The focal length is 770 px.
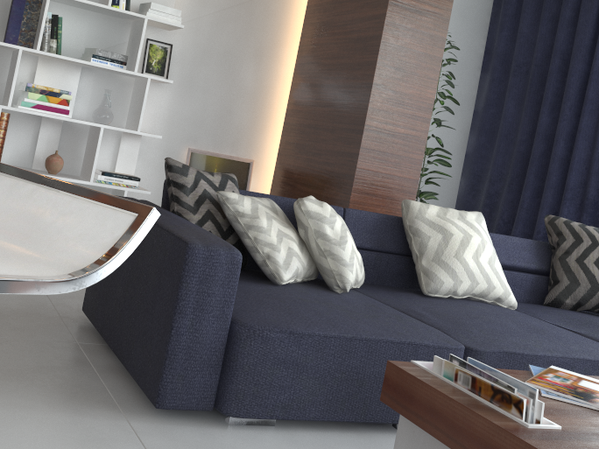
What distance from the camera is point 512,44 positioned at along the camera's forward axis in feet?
19.3

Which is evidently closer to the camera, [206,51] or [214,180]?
[214,180]

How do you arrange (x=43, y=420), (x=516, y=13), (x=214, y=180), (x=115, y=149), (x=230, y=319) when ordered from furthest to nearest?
1. (x=516, y=13)
2. (x=115, y=149)
3. (x=214, y=180)
4. (x=230, y=319)
5. (x=43, y=420)

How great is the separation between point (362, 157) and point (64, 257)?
379 cm

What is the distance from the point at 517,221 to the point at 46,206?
5.01m

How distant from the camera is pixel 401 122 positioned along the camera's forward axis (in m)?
4.61

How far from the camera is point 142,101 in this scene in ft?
15.6

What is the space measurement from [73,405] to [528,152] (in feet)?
14.0

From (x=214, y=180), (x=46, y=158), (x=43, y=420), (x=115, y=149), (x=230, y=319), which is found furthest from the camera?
(x=115, y=149)

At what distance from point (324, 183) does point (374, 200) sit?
37cm

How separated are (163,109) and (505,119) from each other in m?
2.54

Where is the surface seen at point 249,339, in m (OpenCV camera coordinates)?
(-0.14, 0.32, 2.24)

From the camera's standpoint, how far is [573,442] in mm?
1634

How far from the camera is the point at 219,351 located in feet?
7.36

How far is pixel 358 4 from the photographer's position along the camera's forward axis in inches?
186

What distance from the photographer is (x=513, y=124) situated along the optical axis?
18.9 ft

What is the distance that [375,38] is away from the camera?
4.50m

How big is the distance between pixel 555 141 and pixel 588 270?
1723mm

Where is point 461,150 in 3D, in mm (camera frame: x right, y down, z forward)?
(1273, -584, 6163)

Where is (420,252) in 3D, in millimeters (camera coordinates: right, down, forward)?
(513, 114, 3367)

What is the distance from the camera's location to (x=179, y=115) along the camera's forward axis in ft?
17.0

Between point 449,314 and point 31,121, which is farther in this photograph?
point 31,121

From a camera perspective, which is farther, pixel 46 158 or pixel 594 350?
pixel 46 158
